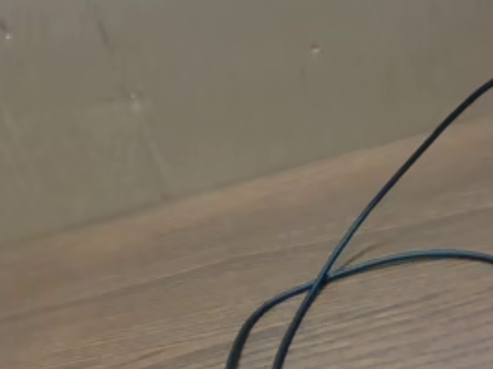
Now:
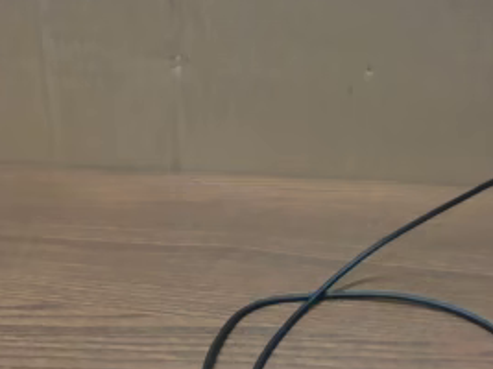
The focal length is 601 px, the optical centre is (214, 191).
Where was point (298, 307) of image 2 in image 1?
[303, 297]
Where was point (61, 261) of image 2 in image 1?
[75, 321]
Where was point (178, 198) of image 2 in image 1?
[173, 226]
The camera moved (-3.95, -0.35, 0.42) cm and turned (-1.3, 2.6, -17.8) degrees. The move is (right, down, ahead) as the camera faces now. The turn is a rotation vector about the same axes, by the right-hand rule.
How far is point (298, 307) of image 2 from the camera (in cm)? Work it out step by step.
In image 1: (303, 297)
Lens distortion: small
Corrected for the turn = (303, 297) rotated by (1.3, -2.6, 17.8) degrees = (241, 300)
Parallax in x = 241 - 298 = -57 px
Pixels from centre = 241 - 214 = 27 px
Depth = (focal length · move right - pixels from centre · move ahead) / parallax = (601 · (-3.95) - 27 · 0.42) / (-57) = (-2373.95 - 11.34) / (-57) = -2385.29 / (-57) = 41.8 cm
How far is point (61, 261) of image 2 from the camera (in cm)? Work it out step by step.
In image 1: (75, 321)
Lens distortion: small
Corrected for the turn = (75, 321) rotated by (1.3, -2.6, 17.8) degrees = (15, 255)
Parallax in x = 15 - 61 = -46 px
Pixels from centre = 15 - 214 = -199 px
Depth = (focal length · move right - pixels from centre · move ahead) / parallax = (601 · (-3.95) - (-199) · 0.42) / (-46) = (-2373.95 - (-83.58)) / (-46) = -2290.37 / (-46) = 49.8 cm
